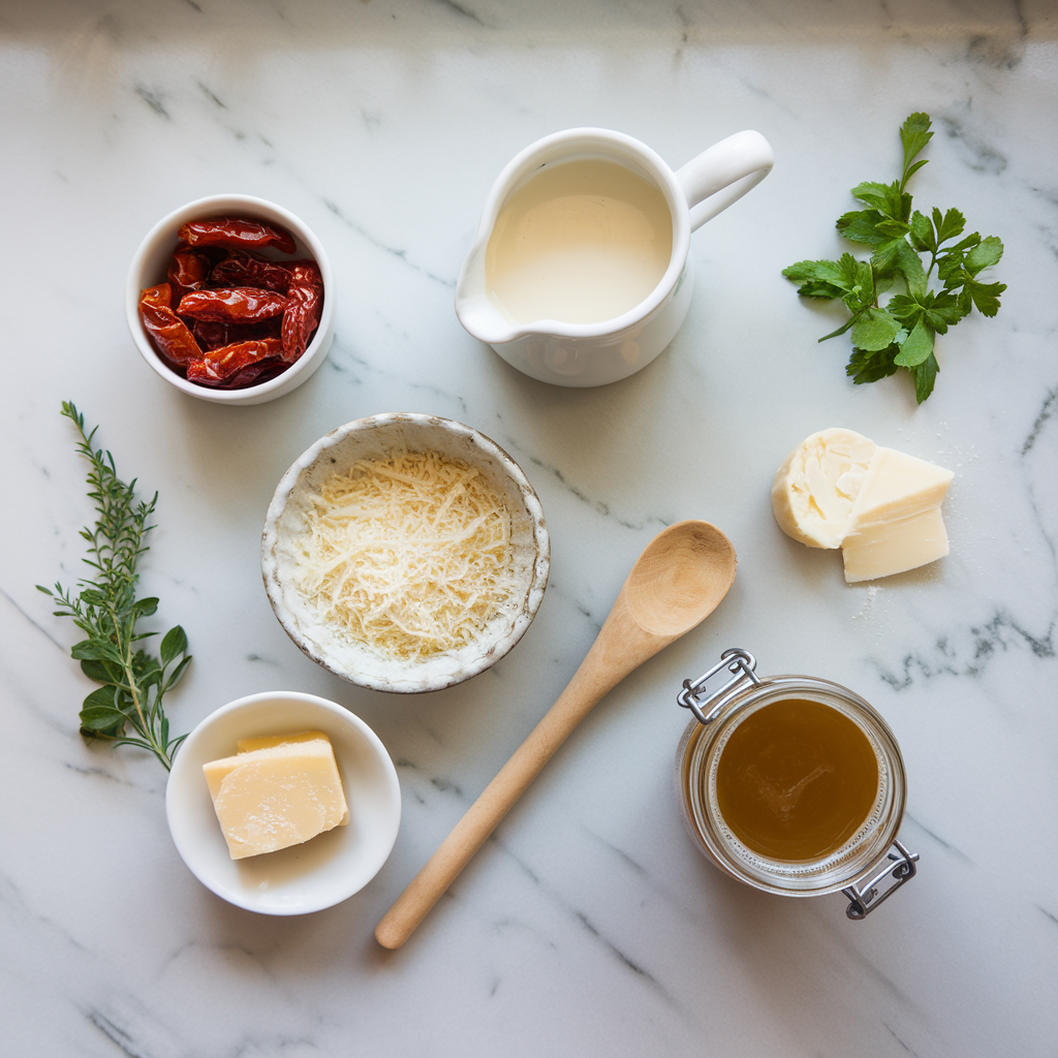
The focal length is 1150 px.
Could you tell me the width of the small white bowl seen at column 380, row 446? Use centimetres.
roughly 12.8 centimetres
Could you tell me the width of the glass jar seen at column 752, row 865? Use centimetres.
roughly 9.5 centimetres
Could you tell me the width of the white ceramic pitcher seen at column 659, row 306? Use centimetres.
roughly 9.9 centimetres
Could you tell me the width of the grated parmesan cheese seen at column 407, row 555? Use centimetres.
roughly 9.7 centimetres
